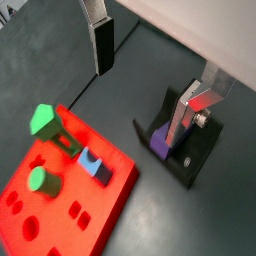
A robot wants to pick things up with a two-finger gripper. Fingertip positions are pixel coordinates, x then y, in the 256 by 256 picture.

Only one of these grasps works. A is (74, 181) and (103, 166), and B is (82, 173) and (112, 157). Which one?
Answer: B

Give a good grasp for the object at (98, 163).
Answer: [[89, 182], [104, 157]]

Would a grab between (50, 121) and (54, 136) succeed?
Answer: No

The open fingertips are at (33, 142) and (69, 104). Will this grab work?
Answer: Yes

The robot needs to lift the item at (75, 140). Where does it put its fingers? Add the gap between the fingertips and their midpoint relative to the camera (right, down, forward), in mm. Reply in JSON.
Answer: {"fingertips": [[39, 149], [64, 110]], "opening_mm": 65, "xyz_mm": [-125, 0, 268]}

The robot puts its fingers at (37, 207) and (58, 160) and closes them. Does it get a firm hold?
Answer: No

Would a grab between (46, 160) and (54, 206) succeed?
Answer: Yes

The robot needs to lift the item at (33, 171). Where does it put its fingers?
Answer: [[46, 165], [53, 202]]

